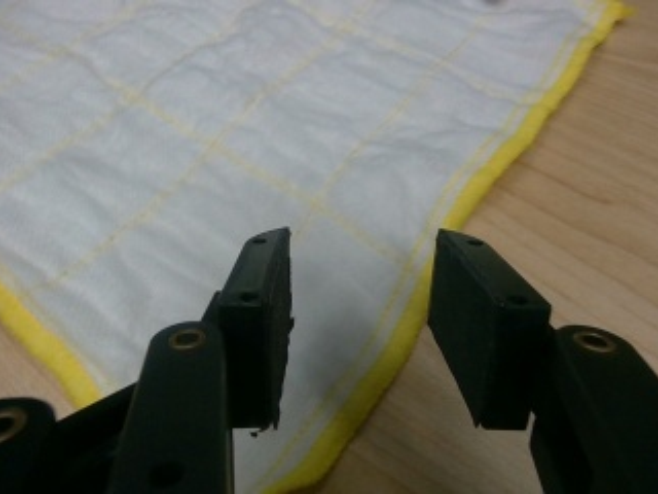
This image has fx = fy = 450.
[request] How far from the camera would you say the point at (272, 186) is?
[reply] Around 15.4 cm.
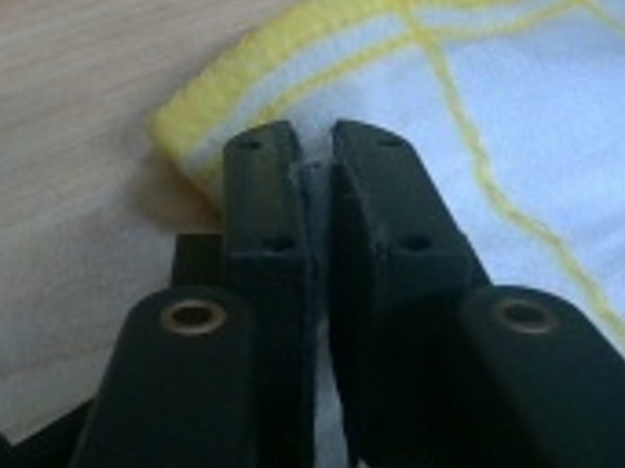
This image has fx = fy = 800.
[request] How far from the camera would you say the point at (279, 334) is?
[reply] Around 7.7 cm.
